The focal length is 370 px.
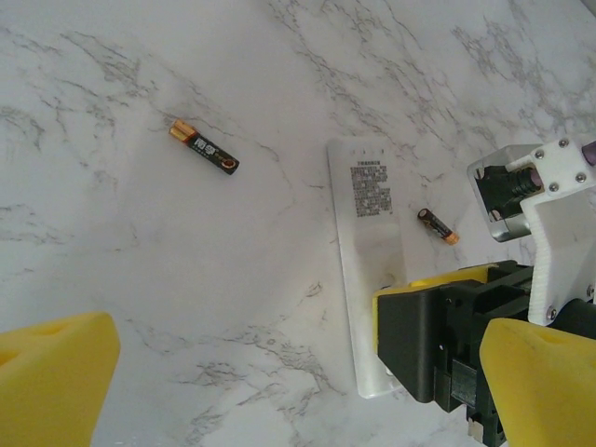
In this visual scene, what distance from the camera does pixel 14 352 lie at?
7.1 cm

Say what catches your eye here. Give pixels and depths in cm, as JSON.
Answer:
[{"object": "remote", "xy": [366, 247], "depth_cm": 24.7}]

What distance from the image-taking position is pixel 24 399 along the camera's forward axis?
6.5 centimetres

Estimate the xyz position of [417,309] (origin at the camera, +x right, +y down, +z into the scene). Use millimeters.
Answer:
(58, 42, 175)

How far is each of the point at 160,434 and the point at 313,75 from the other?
0.243 m

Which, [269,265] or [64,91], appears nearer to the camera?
[64,91]

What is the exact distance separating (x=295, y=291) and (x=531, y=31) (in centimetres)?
39.6

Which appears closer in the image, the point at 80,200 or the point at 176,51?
the point at 80,200

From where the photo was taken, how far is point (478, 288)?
0.166 metres

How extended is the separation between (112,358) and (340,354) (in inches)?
7.48

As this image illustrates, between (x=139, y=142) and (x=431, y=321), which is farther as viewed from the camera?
(x=139, y=142)

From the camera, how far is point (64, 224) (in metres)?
0.181

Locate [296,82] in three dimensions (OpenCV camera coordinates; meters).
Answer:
(0.000, -0.096, 0.250)

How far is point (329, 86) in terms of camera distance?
0.263m

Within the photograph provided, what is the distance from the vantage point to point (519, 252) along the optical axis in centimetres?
36.5

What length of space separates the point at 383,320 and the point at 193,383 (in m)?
0.113

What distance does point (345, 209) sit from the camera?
24.4cm

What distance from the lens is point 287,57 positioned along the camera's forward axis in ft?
0.812
